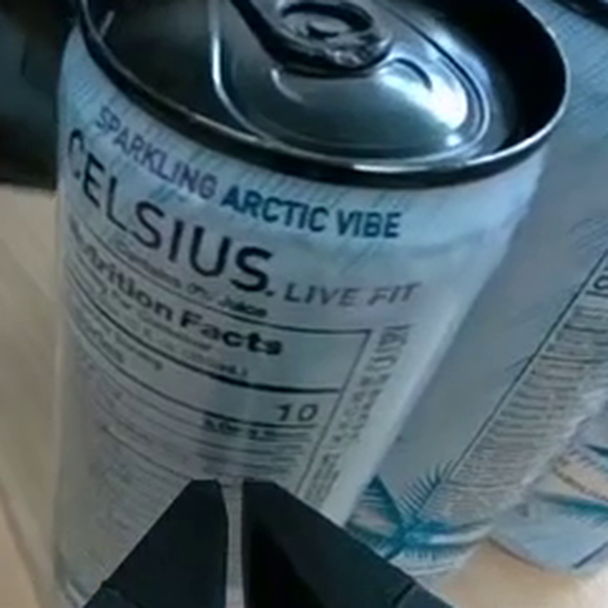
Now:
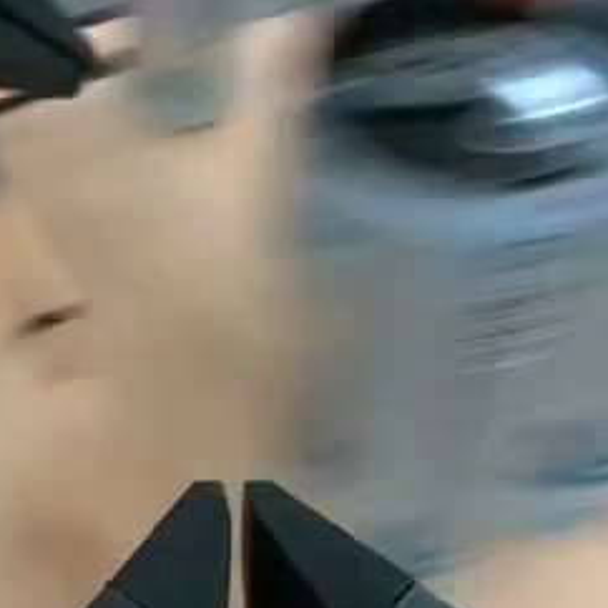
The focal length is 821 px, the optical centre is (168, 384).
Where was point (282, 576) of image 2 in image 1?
on the gripper
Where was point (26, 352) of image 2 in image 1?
out of view
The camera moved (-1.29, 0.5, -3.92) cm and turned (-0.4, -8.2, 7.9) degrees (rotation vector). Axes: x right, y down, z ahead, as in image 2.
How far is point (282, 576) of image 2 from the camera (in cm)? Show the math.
Same point in image 1: it moves with the camera, so can't triangulate
Estimated depth ≈ 8.2 cm
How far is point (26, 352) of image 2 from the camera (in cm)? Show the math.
Same point in image 1: out of view, so can't triangulate
Estimated depth ≈ 50.1 cm
